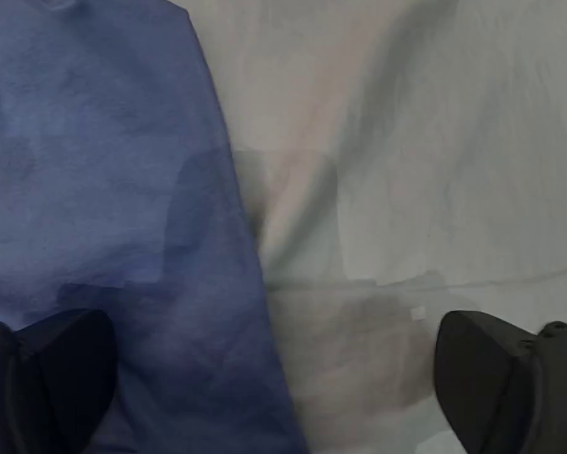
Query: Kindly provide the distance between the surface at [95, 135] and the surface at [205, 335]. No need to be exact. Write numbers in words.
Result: six centimetres
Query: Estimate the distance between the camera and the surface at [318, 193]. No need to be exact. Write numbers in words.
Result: twelve centimetres
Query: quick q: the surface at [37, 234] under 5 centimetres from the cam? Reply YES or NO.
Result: NO
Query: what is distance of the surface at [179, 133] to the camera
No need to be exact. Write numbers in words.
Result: nine centimetres
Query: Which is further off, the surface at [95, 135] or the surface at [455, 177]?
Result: the surface at [455, 177]
